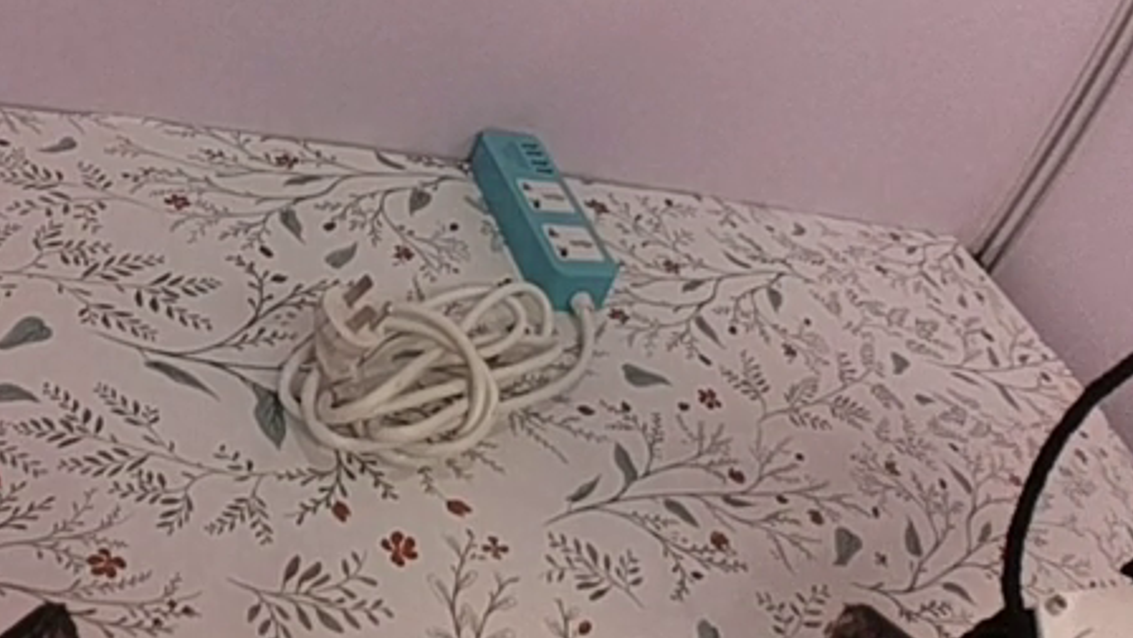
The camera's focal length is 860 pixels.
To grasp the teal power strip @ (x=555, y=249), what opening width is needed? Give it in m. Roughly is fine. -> 0.06 meters
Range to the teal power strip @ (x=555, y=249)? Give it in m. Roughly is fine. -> 0.54 meters
